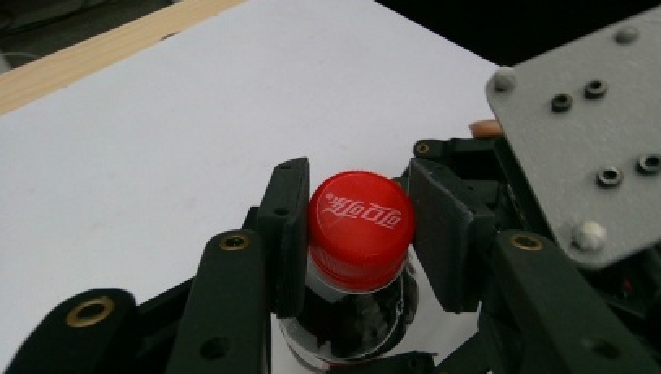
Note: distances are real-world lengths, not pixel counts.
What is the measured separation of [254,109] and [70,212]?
0.619 ft

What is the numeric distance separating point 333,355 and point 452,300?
0.063 m

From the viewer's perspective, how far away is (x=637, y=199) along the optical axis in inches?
3.06

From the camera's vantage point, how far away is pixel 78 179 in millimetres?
315

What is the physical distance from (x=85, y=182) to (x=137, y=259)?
3.74 inches

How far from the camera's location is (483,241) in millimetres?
80

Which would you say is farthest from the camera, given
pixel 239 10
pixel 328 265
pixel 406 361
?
pixel 239 10

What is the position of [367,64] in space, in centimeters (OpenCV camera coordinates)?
(4.6, -14.9, 42.7)

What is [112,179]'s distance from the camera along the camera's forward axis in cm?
31.7

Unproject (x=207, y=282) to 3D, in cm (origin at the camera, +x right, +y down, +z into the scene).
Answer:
(-2.2, 1.7, 6.3)

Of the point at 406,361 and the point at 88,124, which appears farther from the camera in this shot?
the point at 88,124

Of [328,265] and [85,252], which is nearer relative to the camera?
[328,265]

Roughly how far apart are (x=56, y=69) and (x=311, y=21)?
30.9cm

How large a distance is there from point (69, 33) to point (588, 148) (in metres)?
1.709

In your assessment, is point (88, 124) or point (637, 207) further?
point (88, 124)

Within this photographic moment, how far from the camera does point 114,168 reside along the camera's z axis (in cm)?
32.4

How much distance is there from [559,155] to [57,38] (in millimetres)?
1699

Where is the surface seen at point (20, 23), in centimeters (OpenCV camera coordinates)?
(-115.3, -60.8, 131.8)

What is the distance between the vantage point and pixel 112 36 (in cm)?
44.8

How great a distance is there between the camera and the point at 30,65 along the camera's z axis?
1.347 ft

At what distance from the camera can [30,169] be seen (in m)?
0.317

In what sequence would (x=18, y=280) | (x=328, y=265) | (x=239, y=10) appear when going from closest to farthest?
(x=328, y=265), (x=18, y=280), (x=239, y=10)

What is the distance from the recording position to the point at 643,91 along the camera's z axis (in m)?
0.085
